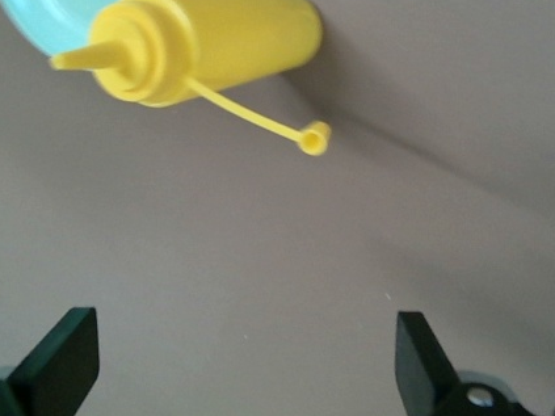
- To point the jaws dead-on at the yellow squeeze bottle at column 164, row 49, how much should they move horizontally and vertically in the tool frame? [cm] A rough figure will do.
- The gripper should go 3 cm left and 9 cm up.
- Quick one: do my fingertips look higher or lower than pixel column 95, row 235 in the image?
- In the image, the fingertips appear lower than pixel column 95, row 235.
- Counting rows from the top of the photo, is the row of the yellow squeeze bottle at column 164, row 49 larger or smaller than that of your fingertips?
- The row number is smaller for the yellow squeeze bottle at column 164, row 49.
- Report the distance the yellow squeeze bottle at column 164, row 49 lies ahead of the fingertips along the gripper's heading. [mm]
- Something like 33 mm.
